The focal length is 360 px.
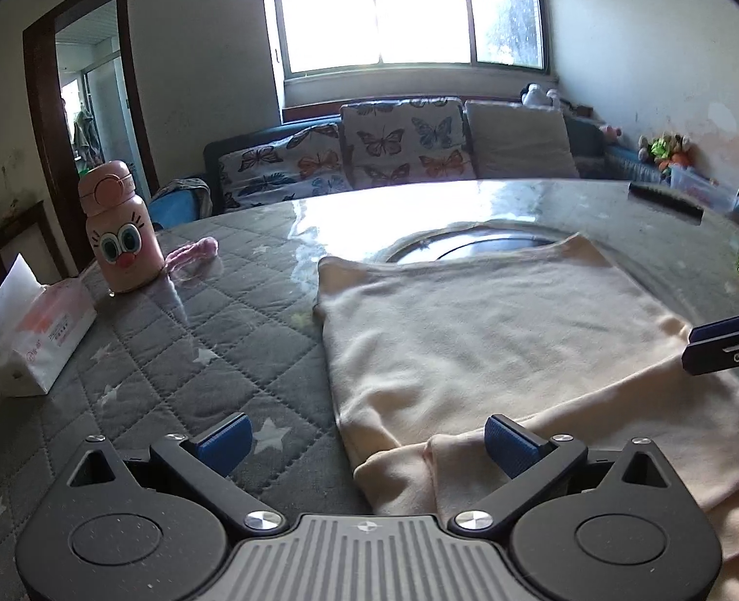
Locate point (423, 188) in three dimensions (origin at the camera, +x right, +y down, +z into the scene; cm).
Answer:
(8.4, -17.6, 54.9)

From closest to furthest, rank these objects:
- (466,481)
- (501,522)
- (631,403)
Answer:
(501,522) < (466,481) < (631,403)

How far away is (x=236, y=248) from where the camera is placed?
1.385 ft

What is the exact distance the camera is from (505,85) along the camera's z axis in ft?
7.52

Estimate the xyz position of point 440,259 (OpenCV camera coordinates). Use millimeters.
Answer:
(68, -41, 346)

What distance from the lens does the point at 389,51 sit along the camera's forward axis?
2.23 metres

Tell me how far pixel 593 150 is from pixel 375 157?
1345 mm

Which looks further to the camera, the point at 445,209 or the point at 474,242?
the point at 445,209

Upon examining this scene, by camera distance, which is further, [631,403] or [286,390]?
[286,390]

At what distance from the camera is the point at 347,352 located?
229 millimetres

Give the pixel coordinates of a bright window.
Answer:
[409, 26]

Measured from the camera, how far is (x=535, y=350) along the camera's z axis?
0.736 ft

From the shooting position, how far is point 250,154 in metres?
1.61

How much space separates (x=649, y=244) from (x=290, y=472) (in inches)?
18.41

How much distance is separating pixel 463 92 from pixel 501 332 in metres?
2.66

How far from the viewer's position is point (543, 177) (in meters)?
1.69

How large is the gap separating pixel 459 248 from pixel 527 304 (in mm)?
116

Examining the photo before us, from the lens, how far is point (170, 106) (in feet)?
5.21
